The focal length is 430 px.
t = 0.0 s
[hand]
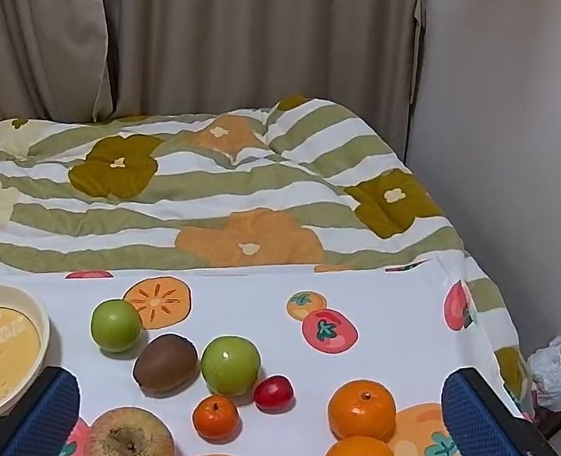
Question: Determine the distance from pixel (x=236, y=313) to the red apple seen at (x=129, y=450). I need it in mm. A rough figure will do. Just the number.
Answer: 216

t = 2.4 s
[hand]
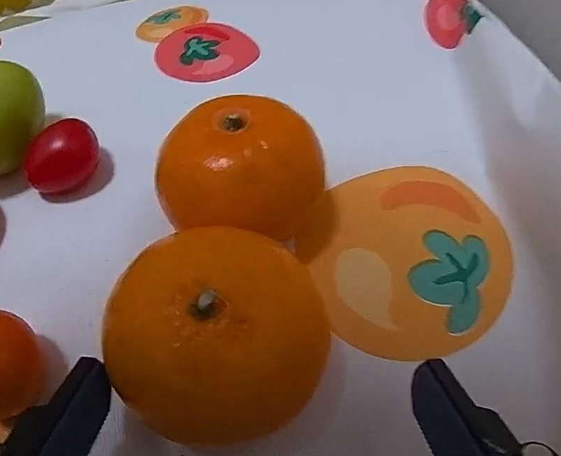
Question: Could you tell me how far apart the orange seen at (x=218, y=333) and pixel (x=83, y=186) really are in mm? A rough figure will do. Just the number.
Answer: 119

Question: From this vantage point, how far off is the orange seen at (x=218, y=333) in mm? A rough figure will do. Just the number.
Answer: 92

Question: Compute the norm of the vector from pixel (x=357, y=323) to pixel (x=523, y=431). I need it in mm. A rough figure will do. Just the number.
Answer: 74

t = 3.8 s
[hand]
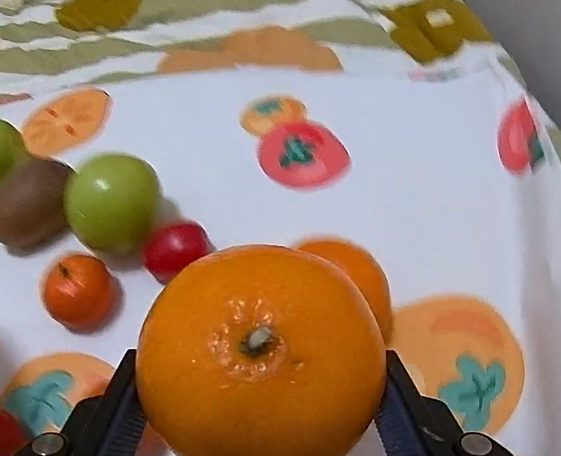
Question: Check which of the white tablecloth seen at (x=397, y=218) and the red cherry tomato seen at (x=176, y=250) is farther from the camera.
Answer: white tablecloth

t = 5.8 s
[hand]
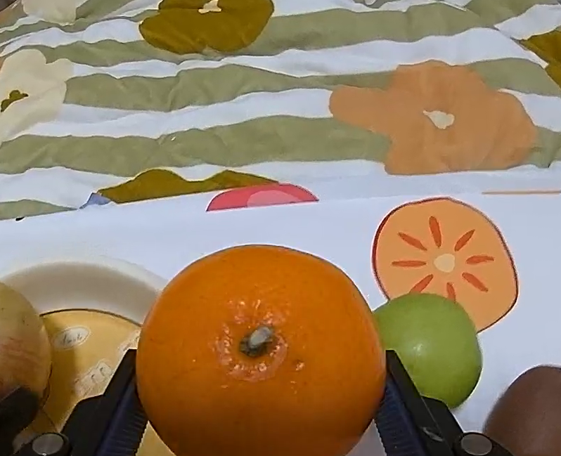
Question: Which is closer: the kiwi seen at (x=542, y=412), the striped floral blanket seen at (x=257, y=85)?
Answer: kiwi

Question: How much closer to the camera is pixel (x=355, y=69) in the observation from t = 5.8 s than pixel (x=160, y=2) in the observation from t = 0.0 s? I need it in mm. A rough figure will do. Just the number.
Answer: 612

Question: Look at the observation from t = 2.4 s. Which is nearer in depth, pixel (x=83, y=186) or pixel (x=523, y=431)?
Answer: pixel (x=523, y=431)

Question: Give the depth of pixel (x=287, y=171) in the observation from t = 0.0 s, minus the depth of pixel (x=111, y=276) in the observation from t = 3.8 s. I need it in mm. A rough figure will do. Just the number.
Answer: 782

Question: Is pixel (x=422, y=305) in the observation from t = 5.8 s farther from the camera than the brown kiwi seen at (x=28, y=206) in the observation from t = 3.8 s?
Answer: no

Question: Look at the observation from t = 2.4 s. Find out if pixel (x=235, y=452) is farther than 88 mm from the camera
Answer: yes

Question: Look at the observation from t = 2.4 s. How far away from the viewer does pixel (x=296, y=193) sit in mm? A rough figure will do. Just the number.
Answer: 136

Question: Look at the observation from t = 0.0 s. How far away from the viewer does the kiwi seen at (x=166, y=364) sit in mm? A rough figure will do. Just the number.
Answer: 369

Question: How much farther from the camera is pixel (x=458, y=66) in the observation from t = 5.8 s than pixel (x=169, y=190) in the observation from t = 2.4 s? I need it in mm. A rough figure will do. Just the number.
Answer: 449

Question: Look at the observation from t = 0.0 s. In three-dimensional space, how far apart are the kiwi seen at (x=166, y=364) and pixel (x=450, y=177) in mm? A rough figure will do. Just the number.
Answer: 1143

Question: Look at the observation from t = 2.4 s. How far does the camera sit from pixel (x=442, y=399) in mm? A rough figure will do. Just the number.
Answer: 88

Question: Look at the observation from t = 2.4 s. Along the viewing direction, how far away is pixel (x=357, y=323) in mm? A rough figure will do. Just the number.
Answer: 145

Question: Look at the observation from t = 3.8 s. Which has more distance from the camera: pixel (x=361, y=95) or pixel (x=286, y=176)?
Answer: pixel (x=361, y=95)

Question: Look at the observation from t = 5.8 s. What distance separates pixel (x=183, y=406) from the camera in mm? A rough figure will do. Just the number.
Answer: 86

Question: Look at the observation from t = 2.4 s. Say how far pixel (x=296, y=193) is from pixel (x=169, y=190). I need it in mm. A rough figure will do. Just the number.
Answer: 41

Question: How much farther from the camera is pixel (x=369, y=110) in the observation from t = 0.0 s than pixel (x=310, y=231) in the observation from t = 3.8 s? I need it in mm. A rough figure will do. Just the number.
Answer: 1295

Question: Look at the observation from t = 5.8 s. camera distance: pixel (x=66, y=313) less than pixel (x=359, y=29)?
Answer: yes

